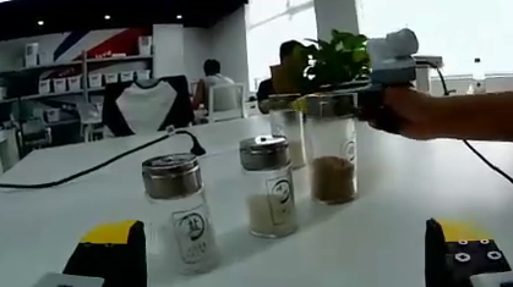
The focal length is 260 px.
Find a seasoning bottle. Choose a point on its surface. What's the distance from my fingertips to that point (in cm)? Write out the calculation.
Where the fingertips would meet: pixel (282, 210), depth ~ 12.4 cm
Seasoning bottle: pixel (263, 154), depth ~ 20.6 cm
Ahead = object depth - fingertip depth = 20.6 - 12.4 = 8.2 cm
Right of the fingertips ~ -1.7 cm
Down from the fingertips ~ -1.6 cm
Straight-line distance = sqrt(ahead**2 + right**2 + down**2) = sqrt(8.2**2 + (-1.7)**2 + (-1.6)**2) = 8.5 cm
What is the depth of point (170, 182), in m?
0.15
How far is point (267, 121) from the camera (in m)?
1.09
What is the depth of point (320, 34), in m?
3.09
